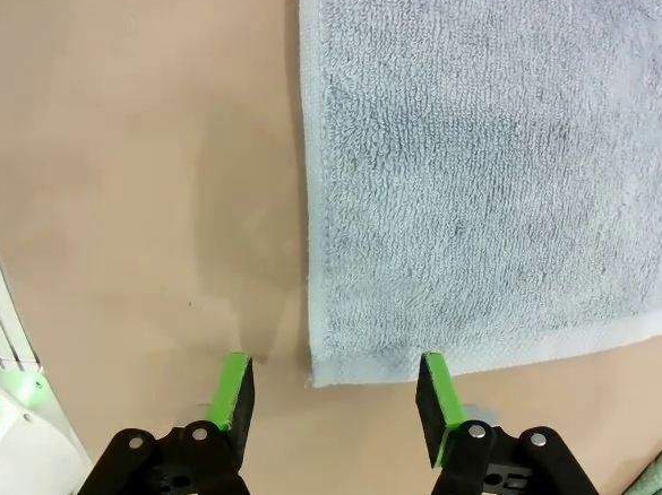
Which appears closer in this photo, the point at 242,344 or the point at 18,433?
the point at 242,344

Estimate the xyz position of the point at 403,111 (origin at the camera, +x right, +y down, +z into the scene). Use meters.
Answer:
(0.023, -0.043, 0.122)

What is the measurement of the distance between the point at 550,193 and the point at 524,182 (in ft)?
0.04

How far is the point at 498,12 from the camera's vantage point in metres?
0.11

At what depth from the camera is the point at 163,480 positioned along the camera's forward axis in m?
0.08

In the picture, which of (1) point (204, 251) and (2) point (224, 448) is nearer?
(2) point (224, 448)

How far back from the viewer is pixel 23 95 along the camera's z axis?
10.6 centimetres

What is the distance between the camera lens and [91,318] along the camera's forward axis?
5.61 inches

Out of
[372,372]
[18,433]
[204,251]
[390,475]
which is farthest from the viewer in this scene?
[18,433]

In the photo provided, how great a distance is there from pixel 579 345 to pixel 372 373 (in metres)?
0.10

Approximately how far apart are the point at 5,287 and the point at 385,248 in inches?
13.37

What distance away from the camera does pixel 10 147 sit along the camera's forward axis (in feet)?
0.37

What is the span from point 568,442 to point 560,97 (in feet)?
0.66

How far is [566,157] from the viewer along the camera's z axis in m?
0.13

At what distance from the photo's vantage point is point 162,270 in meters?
0.14

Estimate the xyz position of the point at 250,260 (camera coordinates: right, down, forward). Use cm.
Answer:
(-2.8, 0.4, 13.8)

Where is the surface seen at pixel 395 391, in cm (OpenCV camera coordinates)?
(2.8, 6.2, 16.8)

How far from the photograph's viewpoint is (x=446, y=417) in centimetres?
10.0

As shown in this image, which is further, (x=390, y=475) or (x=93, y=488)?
(x=390, y=475)

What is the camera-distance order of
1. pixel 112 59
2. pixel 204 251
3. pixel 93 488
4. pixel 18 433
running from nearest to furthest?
1. pixel 93 488
2. pixel 112 59
3. pixel 204 251
4. pixel 18 433

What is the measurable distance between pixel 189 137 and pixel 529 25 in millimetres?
117

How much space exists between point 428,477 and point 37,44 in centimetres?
26.9

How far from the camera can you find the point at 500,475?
87 mm
